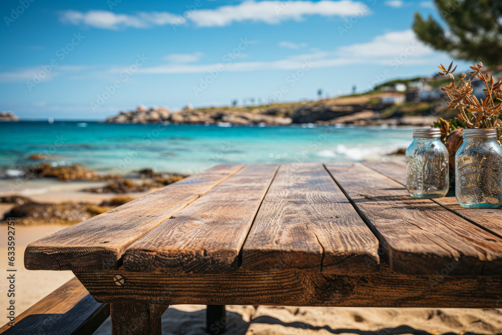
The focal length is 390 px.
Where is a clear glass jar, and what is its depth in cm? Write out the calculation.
Position in the image: (427, 164)
Edges: (426, 128), (428, 197)
Size in pixels = √((428 - 426)² + (197 - 128)²) = 69 px
Real size ≈ 14.1 cm
Distance from the camera = focal length · real size / size in pixels = 390 · 14.1 / 69 = 79.7 cm
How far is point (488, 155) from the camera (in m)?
0.737
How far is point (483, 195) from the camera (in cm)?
74.7
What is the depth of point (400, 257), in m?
0.643
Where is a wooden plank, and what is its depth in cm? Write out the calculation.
Position in the image: (119, 226)
Edges: (27, 268), (243, 165)
Size in pixels = √((243 - 27)² + (268 - 165)²) = 239 px
Real size ≈ 42.6 cm
Distance from the camera = focal length · real size / size in pixels = 390 · 42.6 / 239 = 69.5 cm
